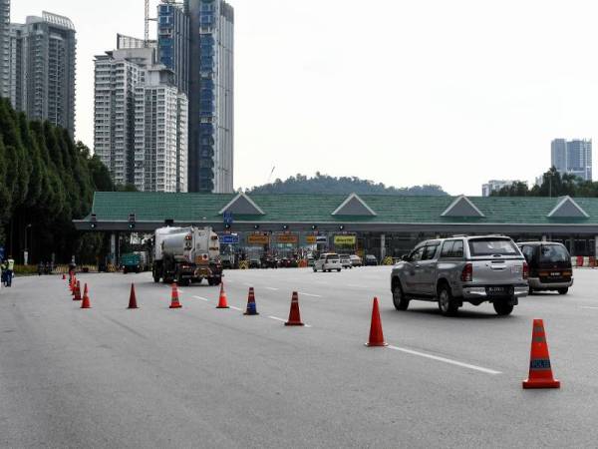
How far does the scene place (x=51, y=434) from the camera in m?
7.28

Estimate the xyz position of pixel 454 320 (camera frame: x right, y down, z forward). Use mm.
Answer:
(3518, 2169, 18922)

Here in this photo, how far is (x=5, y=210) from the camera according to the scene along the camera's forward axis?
68.8 metres

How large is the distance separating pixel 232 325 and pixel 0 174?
5283cm

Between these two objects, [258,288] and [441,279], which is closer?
[441,279]

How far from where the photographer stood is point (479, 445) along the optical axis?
21.6ft

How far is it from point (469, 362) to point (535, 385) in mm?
2444

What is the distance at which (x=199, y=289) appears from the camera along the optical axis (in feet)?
125

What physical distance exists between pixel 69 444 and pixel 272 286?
3312cm

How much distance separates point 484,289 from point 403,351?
7.03 meters

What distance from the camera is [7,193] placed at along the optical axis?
67.6 meters

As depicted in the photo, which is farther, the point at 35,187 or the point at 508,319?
the point at 35,187

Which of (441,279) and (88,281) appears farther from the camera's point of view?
(88,281)

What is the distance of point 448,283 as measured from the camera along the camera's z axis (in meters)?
20.2

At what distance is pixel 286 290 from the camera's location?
3575 cm

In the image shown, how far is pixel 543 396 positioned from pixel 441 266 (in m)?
11.8

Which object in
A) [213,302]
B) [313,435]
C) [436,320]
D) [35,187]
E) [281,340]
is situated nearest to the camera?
[313,435]

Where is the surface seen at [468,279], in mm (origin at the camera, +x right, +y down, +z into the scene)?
(3931, 1279, 19406)

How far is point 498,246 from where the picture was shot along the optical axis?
65.9 feet

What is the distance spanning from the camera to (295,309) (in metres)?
18.2

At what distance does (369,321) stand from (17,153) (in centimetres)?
6003

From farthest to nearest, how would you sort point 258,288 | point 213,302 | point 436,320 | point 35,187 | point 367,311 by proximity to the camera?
point 35,187
point 258,288
point 213,302
point 367,311
point 436,320

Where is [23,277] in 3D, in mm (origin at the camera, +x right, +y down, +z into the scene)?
(-22746, 4401, 69250)
